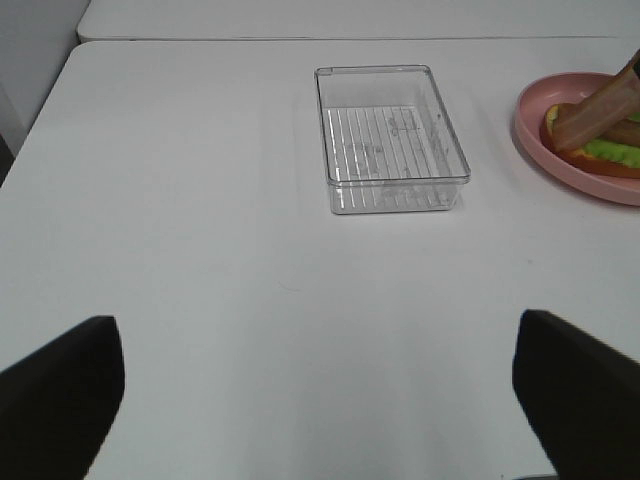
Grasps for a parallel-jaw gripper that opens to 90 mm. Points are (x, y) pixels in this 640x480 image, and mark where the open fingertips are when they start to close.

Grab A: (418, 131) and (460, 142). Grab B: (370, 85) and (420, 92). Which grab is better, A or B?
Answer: A

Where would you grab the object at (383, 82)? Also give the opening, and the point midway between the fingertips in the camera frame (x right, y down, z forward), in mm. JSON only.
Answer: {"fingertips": [[304, 134], [337, 138]], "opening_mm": 37, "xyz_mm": [3, -90, 544]}

